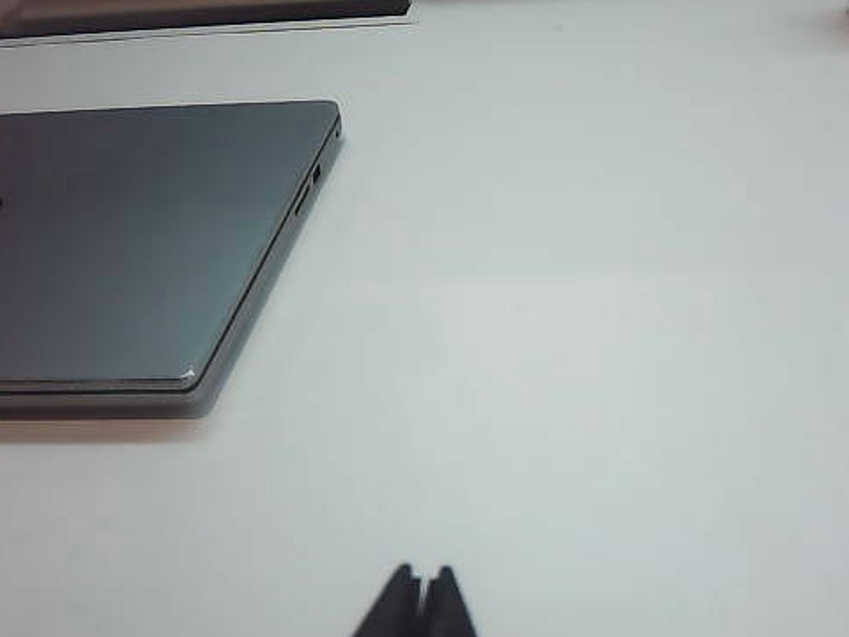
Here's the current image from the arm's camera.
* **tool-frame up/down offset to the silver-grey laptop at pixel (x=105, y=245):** 8.9 cm down
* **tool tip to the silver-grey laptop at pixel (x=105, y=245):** 31.5 cm
